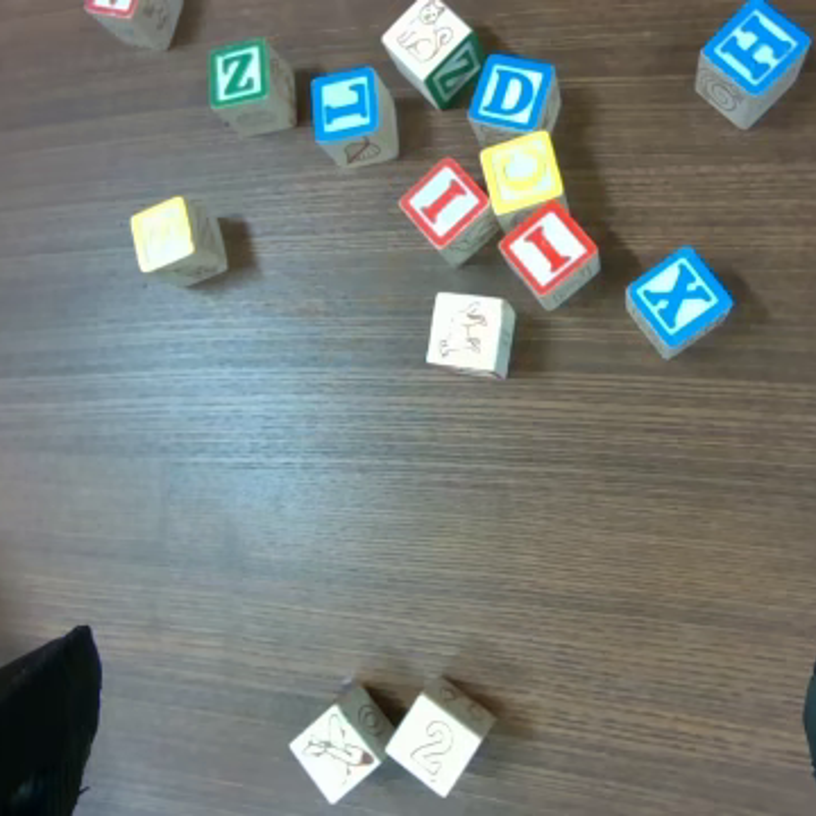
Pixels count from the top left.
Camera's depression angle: 72 degrees
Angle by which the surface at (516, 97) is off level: 1 degree
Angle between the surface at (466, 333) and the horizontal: 1 degree
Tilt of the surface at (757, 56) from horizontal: 0 degrees
